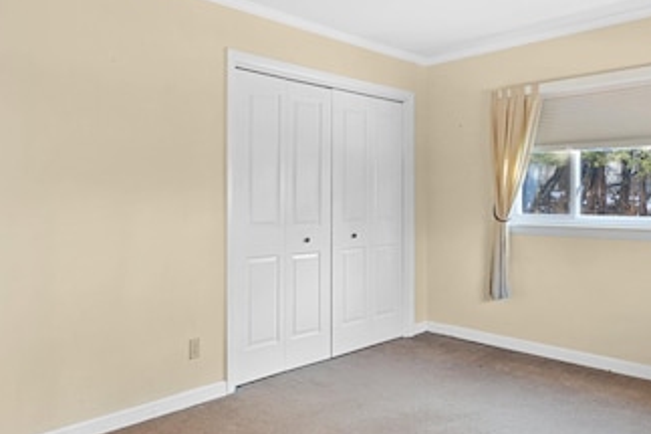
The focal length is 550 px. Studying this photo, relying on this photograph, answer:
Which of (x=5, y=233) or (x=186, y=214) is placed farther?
(x=186, y=214)

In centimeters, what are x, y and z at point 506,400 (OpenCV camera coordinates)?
(111, 113, 360)

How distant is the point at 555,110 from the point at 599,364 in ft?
6.28

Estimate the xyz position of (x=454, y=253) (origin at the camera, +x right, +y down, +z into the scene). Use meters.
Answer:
(1.12, 0.31, 5.04)

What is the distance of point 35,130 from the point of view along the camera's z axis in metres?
2.66

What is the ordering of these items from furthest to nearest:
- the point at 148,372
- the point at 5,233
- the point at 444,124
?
1. the point at 444,124
2. the point at 148,372
3. the point at 5,233

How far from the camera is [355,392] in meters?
3.71

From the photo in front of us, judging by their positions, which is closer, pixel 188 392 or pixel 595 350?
pixel 188 392

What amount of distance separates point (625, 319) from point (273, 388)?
252cm

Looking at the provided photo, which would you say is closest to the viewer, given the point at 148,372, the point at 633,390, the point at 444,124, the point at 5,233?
the point at 5,233

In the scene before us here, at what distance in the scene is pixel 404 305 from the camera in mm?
5056

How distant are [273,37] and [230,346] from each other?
2125 mm

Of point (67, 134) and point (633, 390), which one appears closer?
point (67, 134)

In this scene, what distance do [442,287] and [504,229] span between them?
878mm

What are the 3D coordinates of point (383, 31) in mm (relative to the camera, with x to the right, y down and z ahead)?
(446, -1465, 4314)

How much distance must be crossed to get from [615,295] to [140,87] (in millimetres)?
3548

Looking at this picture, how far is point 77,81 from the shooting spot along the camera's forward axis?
2.80 meters

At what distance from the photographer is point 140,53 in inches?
121

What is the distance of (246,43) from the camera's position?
144 inches

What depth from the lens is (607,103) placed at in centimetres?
413

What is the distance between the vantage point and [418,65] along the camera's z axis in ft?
16.7

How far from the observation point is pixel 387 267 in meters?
4.90

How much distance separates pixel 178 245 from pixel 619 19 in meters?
3.42
